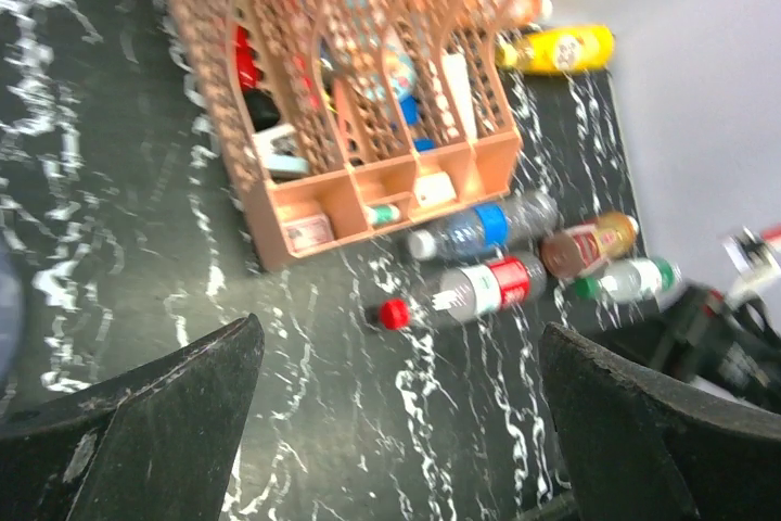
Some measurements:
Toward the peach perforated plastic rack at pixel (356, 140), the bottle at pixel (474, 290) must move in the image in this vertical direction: up.
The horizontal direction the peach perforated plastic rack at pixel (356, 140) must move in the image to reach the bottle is right.
